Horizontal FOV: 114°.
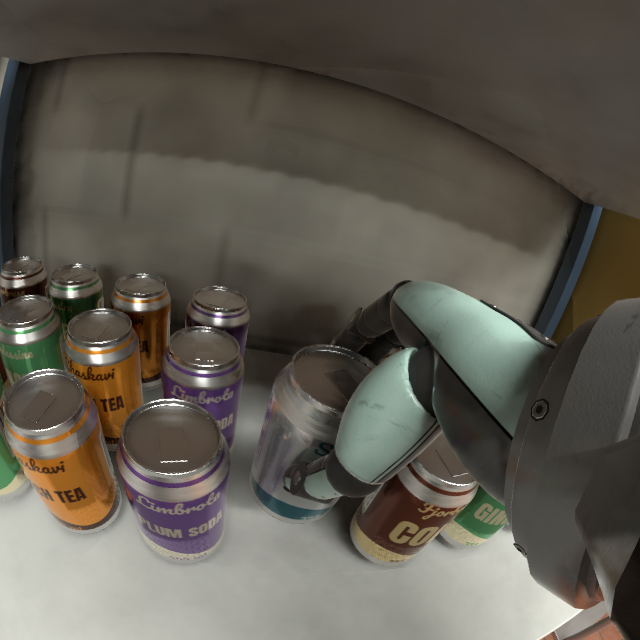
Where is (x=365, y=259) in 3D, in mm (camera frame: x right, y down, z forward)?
(64, -85, 446)

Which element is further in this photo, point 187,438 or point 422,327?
point 187,438

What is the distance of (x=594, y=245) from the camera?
435 mm

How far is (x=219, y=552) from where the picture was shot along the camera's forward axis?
193mm

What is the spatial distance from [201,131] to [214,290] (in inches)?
8.30

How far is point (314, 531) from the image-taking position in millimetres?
232

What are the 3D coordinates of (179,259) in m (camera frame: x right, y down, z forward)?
(-0.195, -0.084, 0.412)

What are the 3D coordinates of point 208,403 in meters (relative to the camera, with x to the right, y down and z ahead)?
(-0.080, 0.060, 0.216)

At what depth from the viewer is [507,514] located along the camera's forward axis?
0.05m

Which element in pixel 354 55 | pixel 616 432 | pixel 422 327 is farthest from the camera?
pixel 354 55

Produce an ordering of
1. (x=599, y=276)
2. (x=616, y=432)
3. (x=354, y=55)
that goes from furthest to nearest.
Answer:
1. (x=599, y=276)
2. (x=354, y=55)
3. (x=616, y=432)

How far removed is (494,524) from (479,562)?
62mm

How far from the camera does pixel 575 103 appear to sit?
15.0 cm

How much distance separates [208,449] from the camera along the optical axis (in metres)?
0.15

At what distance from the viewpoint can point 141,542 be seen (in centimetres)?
17.6

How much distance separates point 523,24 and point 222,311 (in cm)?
32.0

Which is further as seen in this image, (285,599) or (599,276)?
(599,276)

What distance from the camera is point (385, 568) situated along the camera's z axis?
208 mm

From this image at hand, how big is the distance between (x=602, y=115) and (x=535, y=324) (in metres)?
0.48

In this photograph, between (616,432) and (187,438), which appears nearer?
(616,432)

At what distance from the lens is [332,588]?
7.30 inches

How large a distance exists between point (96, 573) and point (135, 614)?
42mm
